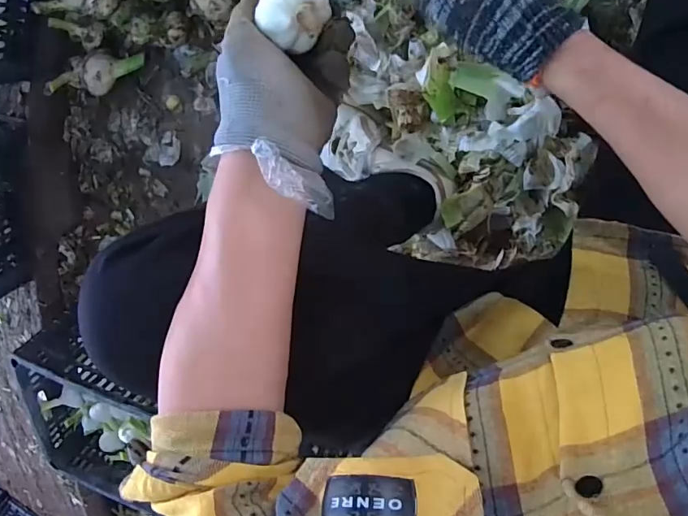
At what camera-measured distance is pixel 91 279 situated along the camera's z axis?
31.1 cm

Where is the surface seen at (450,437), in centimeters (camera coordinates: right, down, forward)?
(5.3, 9.5, 24.7)

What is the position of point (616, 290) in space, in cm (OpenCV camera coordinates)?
(19.2, 2.8, 31.9)

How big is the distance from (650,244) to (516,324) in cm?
12.9

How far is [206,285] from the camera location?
0.918 feet

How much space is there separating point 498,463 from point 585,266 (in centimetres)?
17.8

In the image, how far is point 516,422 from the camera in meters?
0.242

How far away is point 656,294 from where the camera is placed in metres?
0.307

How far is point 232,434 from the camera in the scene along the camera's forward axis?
268 mm

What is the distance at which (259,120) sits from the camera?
26.0 centimetres

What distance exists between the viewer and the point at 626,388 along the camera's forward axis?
0.694 ft

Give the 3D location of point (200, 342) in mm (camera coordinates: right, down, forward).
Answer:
(-82, 49, 276)

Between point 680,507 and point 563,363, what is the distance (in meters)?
0.106

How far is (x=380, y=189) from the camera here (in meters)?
0.488

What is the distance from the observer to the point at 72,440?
88.1 cm

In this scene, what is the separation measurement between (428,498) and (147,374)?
0.677 feet
